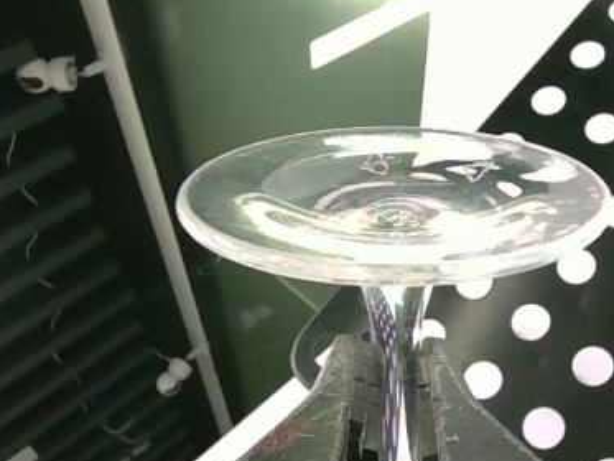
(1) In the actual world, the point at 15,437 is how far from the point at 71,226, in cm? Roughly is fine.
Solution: Roughly 75 cm.
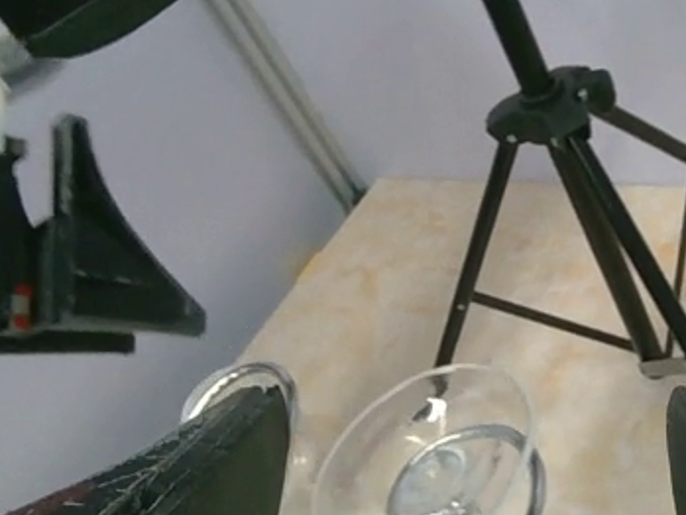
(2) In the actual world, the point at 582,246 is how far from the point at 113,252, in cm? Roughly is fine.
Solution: Roughly 48 cm.
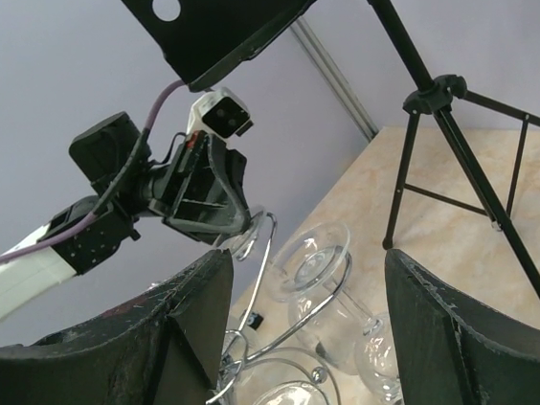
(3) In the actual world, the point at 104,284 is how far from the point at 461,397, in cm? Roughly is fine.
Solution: Roughly 87 cm.
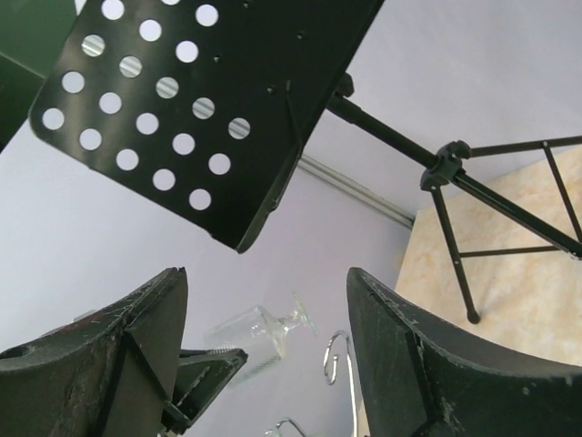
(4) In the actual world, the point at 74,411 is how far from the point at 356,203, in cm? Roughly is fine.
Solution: Roughly 102 cm.
